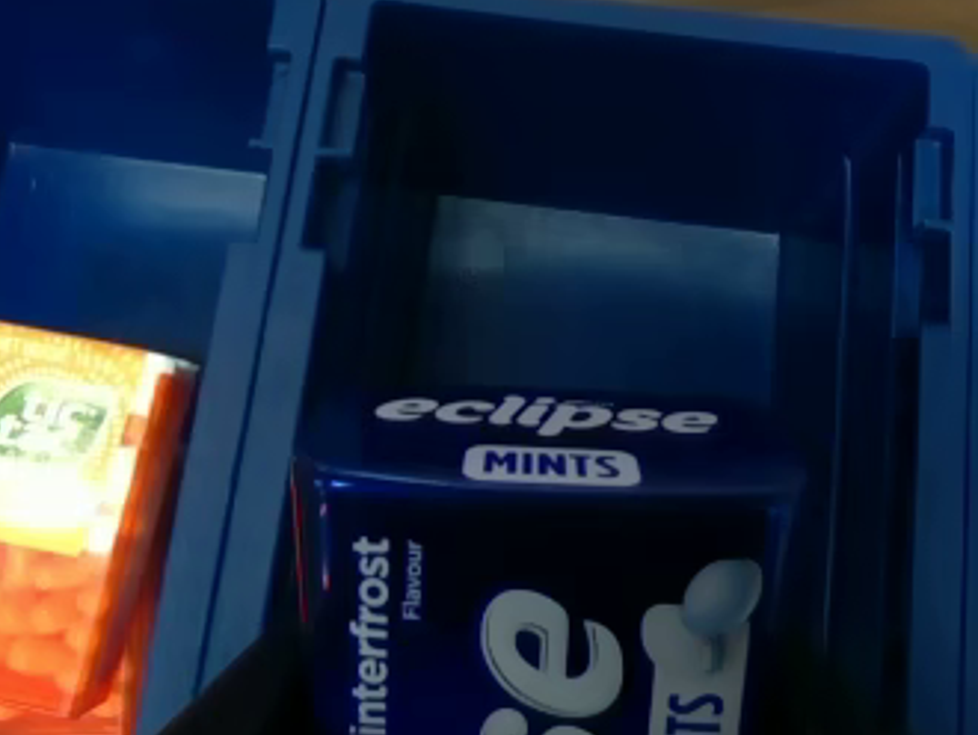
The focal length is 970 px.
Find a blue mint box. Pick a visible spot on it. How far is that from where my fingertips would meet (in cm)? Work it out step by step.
Where the fingertips would meet: at (548, 610), depth: about 9.9 cm
Blue mint box: at (546, 614), depth: about 6.8 cm
Ahead = object depth - fingertip depth = 6.8 - 9.9 = -3.1 cm
Right of the fingertips: about 0.0 cm
Down from the fingertips: about -0.9 cm
Distance = sqrt(ahead^2 + right^2 + down^2) = sqrt((-3.1)^2 + 0.0^2 + (-0.9)^2) = 3.2 cm
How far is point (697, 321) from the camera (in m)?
0.217
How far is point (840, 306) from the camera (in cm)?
17.6
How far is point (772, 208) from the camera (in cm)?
20.7
